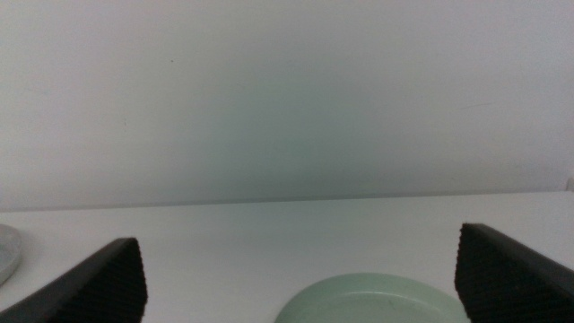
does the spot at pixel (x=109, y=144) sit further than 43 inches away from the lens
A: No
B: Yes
A

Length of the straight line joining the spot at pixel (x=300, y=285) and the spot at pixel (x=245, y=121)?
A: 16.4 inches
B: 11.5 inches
B

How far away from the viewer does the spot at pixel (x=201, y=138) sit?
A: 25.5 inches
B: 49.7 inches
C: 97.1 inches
A

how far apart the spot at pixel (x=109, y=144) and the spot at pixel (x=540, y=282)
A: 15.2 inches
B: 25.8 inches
B

